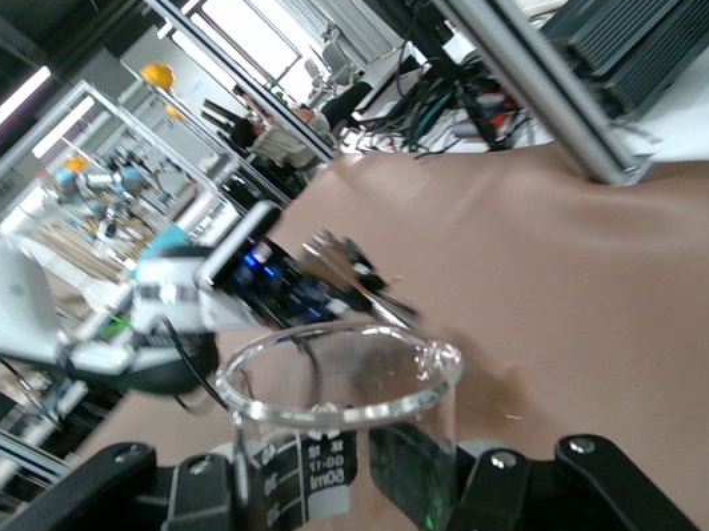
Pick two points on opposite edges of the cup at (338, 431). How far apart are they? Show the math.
Actual span ≈ 4.6 cm
Edge pixels: (236, 431), (453, 431)
Span in pixels = 453 - 236 = 217 px
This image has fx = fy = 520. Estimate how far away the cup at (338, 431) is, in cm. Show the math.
Depth = focal length × actual span / span in pixels = 520 × 4.6 / 217 = 11.0 cm
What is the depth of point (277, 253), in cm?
43.4
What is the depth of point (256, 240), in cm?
41.8
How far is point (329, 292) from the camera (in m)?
0.43
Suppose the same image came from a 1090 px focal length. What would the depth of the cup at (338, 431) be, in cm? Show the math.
Depth = focal length × actual span / span in pixels = 1090 × 4.6 / 217 = 23.1 cm
